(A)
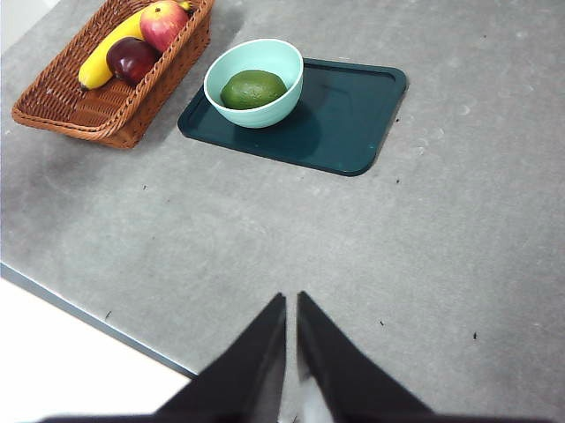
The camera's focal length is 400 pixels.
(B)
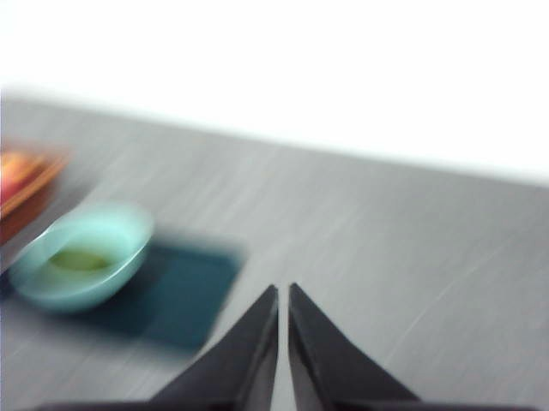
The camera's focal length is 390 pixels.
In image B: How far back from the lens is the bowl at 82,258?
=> 434 mm
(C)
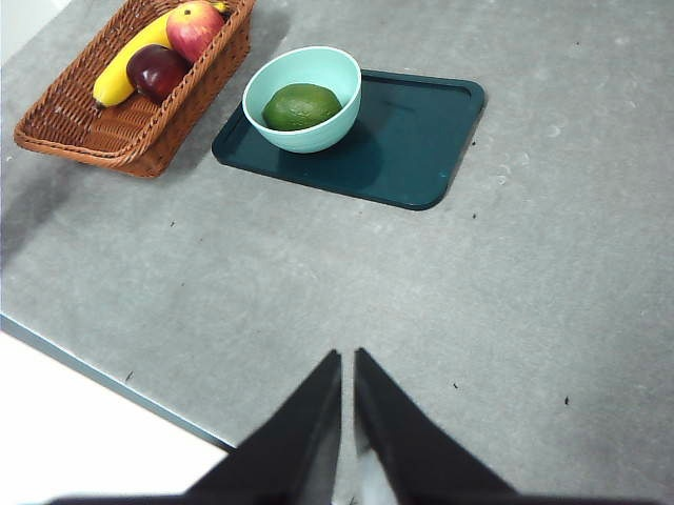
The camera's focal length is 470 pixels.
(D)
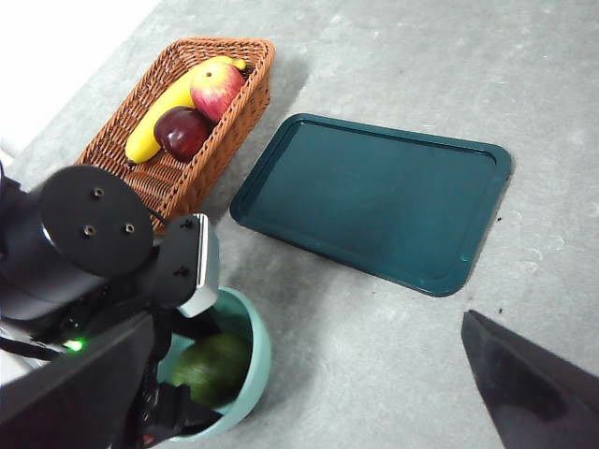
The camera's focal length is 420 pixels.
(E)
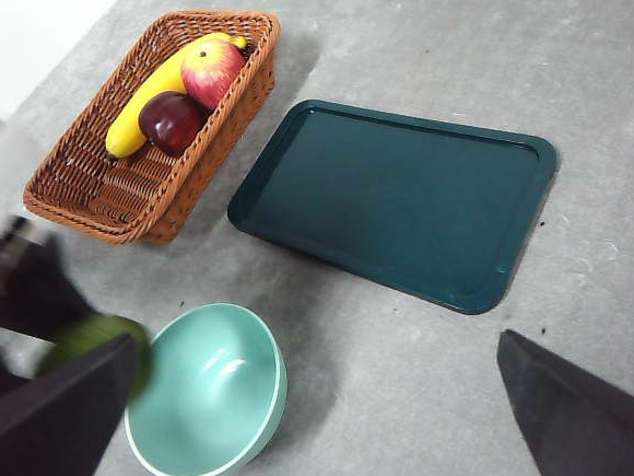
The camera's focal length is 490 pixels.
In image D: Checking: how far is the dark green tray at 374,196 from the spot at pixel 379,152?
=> 57 mm
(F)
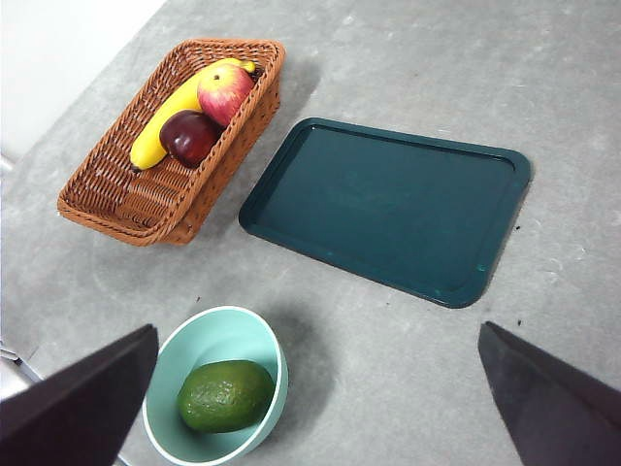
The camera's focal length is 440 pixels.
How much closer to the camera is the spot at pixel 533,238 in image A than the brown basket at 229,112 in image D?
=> 123 mm
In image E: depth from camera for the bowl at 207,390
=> 389 mm
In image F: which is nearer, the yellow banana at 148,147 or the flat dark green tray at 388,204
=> the flat dark green tray
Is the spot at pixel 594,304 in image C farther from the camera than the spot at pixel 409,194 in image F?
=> no
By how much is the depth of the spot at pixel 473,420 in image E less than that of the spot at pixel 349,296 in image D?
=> 60 mm
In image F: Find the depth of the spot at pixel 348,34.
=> 593 mm
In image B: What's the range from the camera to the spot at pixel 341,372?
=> 74 mm
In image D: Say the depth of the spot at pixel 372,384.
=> 341 mm
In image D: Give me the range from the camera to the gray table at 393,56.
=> 529 mm
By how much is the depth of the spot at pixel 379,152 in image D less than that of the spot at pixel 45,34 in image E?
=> 301 mm
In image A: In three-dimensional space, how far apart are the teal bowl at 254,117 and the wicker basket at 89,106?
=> 290 mm
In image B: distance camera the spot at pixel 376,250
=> 548 mm
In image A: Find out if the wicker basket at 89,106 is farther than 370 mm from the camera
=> yes
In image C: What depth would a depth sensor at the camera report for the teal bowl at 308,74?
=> 507 mm
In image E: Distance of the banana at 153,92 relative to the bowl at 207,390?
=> 330 mm
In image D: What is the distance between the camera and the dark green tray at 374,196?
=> 428 mm
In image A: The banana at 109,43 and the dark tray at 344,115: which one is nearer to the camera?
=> the dark tray
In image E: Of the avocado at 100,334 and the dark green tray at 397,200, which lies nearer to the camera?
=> the avocado
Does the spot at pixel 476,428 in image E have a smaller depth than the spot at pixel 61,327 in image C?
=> yes
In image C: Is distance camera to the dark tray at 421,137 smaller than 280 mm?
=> no
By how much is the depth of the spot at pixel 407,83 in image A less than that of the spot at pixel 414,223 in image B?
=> 118 mm
